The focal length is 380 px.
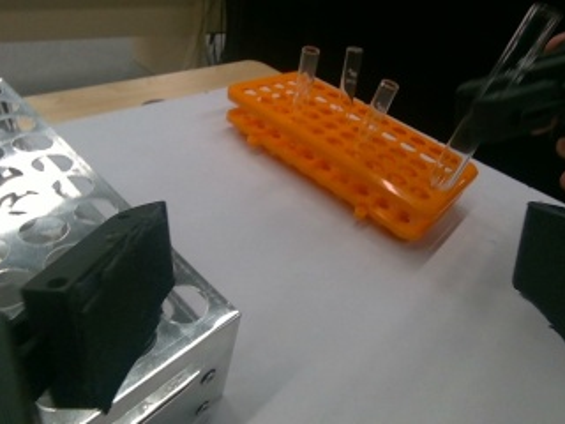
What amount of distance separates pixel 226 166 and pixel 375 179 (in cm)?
14.2

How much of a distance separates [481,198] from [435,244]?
0.415 ft

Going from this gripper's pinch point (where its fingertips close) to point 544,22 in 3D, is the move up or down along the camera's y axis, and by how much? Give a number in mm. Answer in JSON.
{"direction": "up", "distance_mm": 91}

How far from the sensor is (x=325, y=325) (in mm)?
250

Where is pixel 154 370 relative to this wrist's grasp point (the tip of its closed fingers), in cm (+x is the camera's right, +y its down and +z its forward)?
(-6.1, 4.9, 2.4)

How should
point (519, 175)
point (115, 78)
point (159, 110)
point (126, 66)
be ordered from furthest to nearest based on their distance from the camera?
point (126, 66) → point (115, 78) → point (519, 175) → point (159, 110)

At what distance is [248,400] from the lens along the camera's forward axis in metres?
0.205

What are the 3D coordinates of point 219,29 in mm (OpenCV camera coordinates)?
(-286, -841, 1766)

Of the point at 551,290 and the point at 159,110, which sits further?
the point at 159,110

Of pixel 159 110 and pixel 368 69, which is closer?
pixel 159 110

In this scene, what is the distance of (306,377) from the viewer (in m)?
0.221

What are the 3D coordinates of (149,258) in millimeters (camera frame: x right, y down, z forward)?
(-28, 10, 83)

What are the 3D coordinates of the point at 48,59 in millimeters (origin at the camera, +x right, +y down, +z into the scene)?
(-1196, -783, 2003)

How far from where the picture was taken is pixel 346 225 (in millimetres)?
336

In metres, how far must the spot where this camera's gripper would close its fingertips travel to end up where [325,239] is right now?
0.205

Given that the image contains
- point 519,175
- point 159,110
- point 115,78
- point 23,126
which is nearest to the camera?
point 23,126

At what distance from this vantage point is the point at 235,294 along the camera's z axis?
0.257 m

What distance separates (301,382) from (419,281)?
0.134 m

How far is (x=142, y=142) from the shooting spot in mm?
374

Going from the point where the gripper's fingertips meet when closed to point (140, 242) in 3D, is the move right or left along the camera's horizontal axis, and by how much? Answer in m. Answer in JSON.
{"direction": "left", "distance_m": 0.045}

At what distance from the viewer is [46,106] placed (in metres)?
0.424

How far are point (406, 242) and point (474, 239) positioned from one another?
0.251 ft

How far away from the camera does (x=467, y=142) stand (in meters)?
0.195

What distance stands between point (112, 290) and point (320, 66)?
54.58 inches

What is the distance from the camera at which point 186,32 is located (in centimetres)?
171.8

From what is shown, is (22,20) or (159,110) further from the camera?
(22,20)

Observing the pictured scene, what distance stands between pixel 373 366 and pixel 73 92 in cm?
44.7
